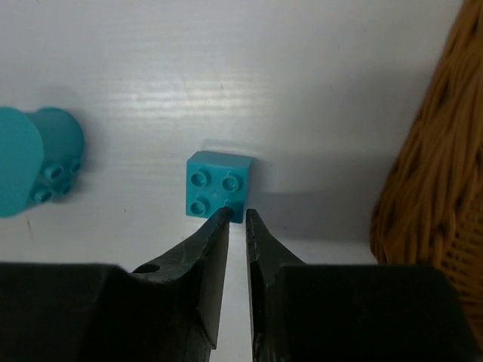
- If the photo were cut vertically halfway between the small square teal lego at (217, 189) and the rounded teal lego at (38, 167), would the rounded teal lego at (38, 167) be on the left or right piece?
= left
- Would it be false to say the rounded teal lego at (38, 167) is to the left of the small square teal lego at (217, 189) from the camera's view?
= no
